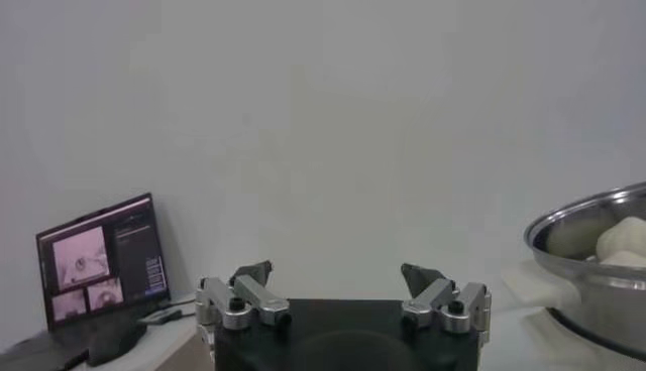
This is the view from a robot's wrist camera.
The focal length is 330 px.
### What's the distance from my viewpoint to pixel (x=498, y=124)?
62.8 centimetres

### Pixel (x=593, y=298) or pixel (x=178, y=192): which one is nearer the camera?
pixel (x=593, y=298)

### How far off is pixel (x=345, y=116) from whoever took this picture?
68.8 centimetres

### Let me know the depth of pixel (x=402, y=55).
65.8 centimetres

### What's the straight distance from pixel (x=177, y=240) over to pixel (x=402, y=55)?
64.4 centimetres

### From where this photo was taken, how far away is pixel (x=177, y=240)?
77.8 centimetres

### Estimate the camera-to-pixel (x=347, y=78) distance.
68.3 centimetres

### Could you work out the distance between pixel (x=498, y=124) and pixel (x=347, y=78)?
30.7 centimetres

